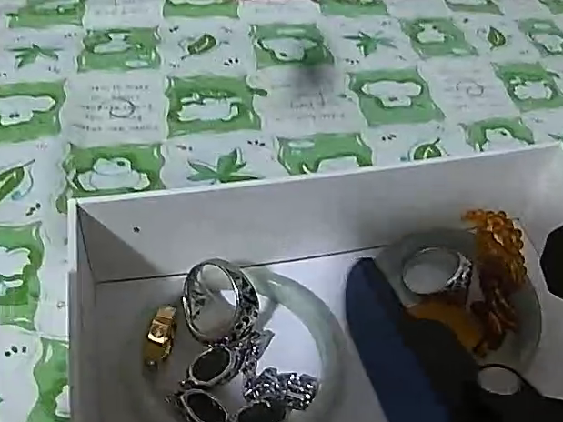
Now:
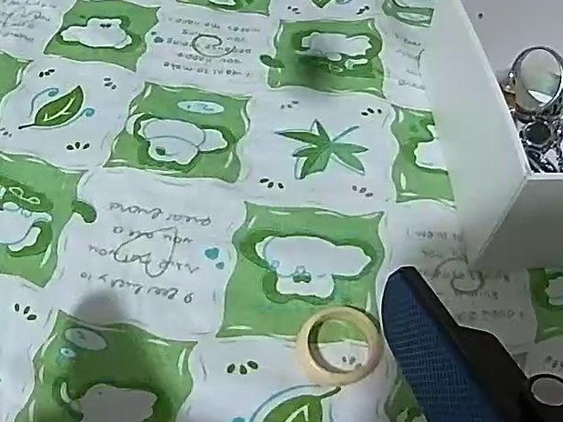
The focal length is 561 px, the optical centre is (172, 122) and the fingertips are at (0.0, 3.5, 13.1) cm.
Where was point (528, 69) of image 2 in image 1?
[198, 289]
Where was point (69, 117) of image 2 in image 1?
out of view
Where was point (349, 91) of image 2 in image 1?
out of view
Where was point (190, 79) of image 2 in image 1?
out of view
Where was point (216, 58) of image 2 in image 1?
out of view
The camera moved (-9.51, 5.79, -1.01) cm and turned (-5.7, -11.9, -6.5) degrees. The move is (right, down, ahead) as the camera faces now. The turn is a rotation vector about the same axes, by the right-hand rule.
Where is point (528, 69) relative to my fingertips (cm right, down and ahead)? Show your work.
Same point in image 1: (198, 289)
Lens distortion: too large to triangulate
Depth by eye ≈ 19.4 cm
Right of the camera ≈ 14.5 cm
Down from the camera ≈ -2.2 cm
From the fingertips = (right, down, depth) - fingertips = (14.5, -2.2, 19.4) - (0.0, 3.5, 13.1) = (14.5, -5.7, 6.3) cm
Between the fingers? no
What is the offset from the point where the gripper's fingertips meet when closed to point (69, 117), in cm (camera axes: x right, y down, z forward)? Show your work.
Same point in image 1: out of view, so can't triangulate
Depth by eye ≈ 20.4 cm
Right of the camera = (x - centre x) · depth / focal length = (69 - 172) · 20.4 / 561 = -3.7 cm
Down from the camera = (y - centre y) · depth / focal length = (117 - 122) · 20.4 / 561 = -0.2 cm
From the fingertips = (right, down, depth) - fingertips = (-3.7, -0.2, 20.4) - (0.0, 3.5, 13.1) = (-3.7, -3.7, 7.3) cm
Between the fingers? no
